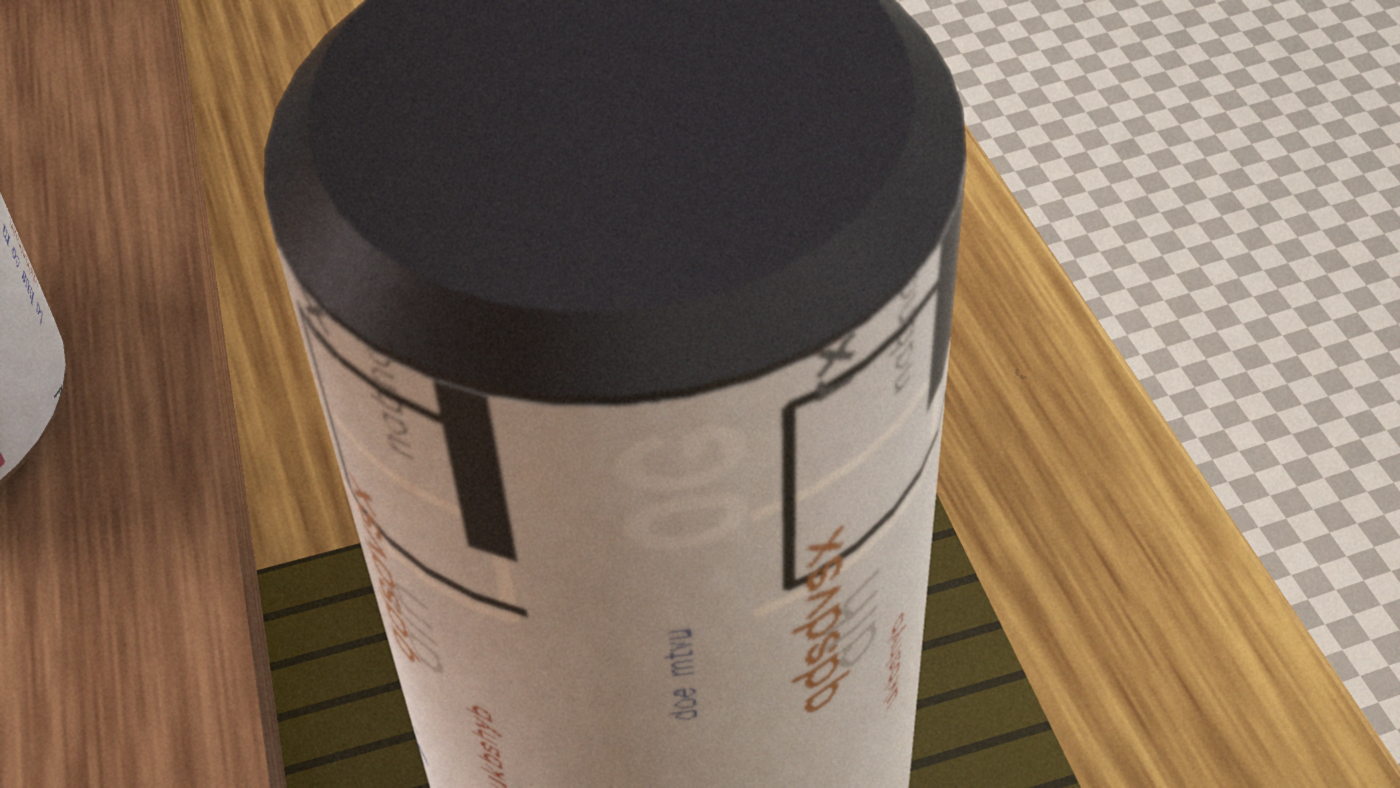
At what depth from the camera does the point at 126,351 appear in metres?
0.290

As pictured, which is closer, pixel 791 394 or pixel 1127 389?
pixel 791 394

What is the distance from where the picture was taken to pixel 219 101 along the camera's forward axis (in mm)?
350

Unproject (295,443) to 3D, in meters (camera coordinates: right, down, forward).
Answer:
(-0.062, 0.008, 0.298)

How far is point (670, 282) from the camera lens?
13.2 centimetres

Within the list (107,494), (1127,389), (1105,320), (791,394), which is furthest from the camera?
(1105,320)

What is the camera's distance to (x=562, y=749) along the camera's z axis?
168 mm

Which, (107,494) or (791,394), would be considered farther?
(107,494)

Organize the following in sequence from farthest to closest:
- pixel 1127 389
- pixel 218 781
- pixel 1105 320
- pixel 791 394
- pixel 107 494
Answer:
1. pixel 1105 320
2. pixel 1127 389
3. pixel 107 494
4. pixel 218 781
5. pixel 791 394

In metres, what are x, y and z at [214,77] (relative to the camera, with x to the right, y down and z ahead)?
(-0.088, -0.057, 0.354)

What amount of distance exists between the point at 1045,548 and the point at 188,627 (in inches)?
4.70

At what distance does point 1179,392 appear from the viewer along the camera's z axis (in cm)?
124.5

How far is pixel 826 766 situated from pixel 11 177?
195 mm

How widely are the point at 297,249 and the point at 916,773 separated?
14.4 cm

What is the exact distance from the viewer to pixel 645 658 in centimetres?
15.5

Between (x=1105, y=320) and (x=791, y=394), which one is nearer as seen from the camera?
(x=791, y=394)

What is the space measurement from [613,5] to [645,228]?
0.025m

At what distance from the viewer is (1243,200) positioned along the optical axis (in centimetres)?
135.4

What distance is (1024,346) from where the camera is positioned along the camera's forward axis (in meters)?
0.306

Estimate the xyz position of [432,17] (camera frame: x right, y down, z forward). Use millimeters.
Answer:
(-21, -29, 151)

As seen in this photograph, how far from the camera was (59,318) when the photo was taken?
29.5 cm

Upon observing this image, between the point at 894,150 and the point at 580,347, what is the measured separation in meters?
0.028

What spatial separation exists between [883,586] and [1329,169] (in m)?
1.290
